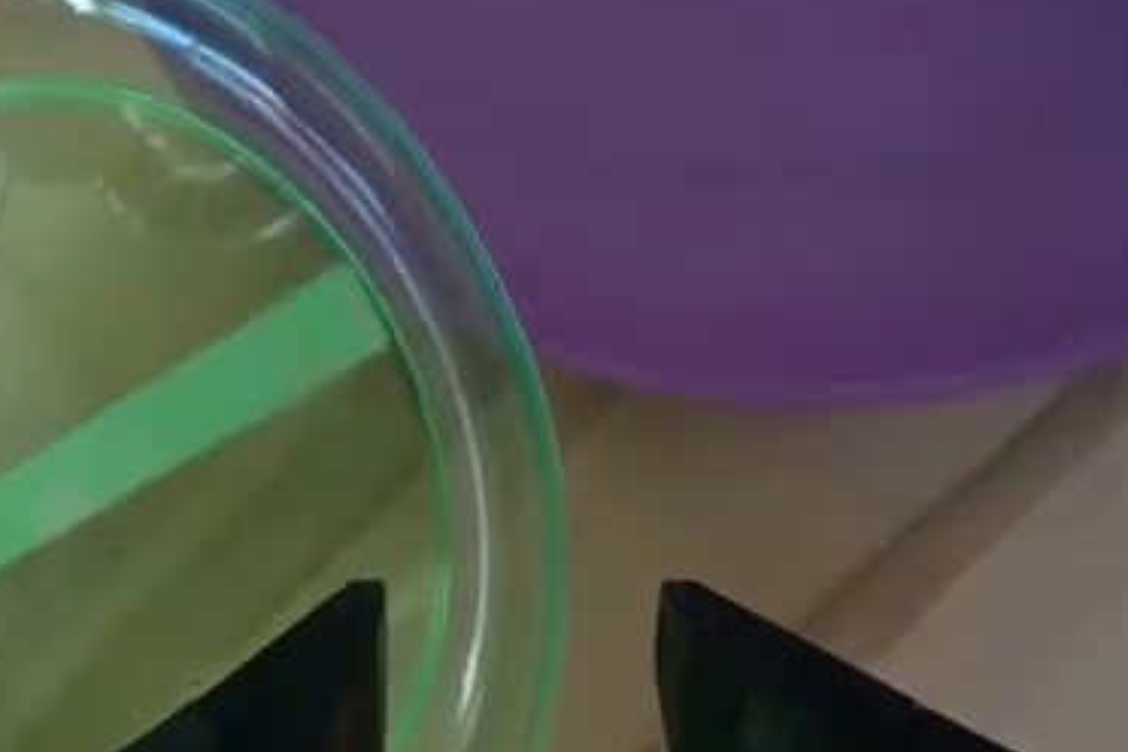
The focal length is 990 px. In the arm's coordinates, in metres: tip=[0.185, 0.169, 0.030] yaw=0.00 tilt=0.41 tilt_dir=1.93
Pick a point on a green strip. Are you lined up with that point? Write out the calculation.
Green strip: at (125, 447)
Where the gripper would land: (557, 602)
Error right in the picture ≈ -0.067 m
Error up in the picture ≈ 0.024 m
Picture right, in the arm's axes = (cos(yaw), sin(yaw)) = (cos(0.00), sin(0.00)) = (1.000, 0.000)
Picture up, in the arm's axes = (-sin(yaw), cos(yaw)) = (0.000, 1.000)
Move = error right × picture right + error up × picture up = -0.067 × (1.000, 0.000) + 0.024 × (0.000, 1.000) = (-0.067, 0.024) m
Target = tip + move = (0.185, 0.169) + (-0.067, 0.024) = (0.118, 0.193) m
Length of the move = √((-0.067)² + 0.024²) = 0.071 m
Lined up (within 0.02 m)? 0.071 ≥ 0.02, so no
